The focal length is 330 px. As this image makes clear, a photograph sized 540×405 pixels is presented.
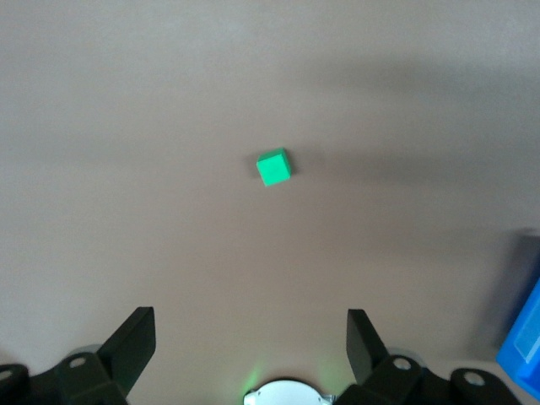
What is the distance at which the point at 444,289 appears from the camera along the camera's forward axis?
519 mm

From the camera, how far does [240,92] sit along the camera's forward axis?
16.60 inches

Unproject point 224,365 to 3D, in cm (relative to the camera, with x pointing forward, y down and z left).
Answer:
(65.3, 32.1, 9.7)

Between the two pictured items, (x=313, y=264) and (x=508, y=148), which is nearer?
(x=508, y=148)

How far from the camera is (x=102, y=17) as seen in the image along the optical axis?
1.303ft

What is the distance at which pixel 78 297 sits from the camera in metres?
0.610

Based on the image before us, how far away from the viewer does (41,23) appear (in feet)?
1.336

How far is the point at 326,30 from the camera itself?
1.249ft

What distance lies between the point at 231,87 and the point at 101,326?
0.531 meters

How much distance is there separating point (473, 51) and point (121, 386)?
0.456 metres

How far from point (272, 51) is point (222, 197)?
21.3cm

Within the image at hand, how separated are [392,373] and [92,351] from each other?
75.1 cm

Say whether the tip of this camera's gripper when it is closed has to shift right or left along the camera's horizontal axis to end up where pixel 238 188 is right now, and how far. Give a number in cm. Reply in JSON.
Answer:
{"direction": "left", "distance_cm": 4.0}

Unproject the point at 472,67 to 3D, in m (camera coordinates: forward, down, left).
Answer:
(0.381, -0.163, -0.236)

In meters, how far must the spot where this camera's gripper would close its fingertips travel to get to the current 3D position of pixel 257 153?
0.321

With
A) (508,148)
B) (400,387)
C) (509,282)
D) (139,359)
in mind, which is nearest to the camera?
(400,387)

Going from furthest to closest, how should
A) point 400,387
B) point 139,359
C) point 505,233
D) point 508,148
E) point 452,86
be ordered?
point 505,233 > point 508,148 > point 452,86 > point 139,359 > point 400,387

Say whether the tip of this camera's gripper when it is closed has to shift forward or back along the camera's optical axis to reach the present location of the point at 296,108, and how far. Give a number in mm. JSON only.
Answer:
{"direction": "forward", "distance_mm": 259}

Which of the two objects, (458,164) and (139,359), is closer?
(139,359)

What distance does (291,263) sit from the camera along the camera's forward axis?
1.729 feet

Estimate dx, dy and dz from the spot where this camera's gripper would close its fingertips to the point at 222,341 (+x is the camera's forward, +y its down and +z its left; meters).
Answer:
(0.458, 0.196, 0.086)

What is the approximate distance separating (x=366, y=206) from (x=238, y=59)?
0.864 feet

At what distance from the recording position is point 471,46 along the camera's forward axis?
0.372 metres

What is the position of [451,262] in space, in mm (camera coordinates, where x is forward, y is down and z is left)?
(497, 87, -274)

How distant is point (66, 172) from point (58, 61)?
0.160m

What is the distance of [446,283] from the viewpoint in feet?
1.686
